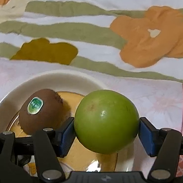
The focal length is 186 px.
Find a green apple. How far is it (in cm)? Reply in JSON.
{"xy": [106, 122], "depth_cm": 11.3}
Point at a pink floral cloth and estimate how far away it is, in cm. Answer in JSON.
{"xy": [152, 98], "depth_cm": 23.3}
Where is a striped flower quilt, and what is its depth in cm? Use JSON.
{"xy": [128, 6], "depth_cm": 61.8}
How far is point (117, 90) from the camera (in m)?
0.25
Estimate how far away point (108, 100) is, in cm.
12.0
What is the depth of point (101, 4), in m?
0.66
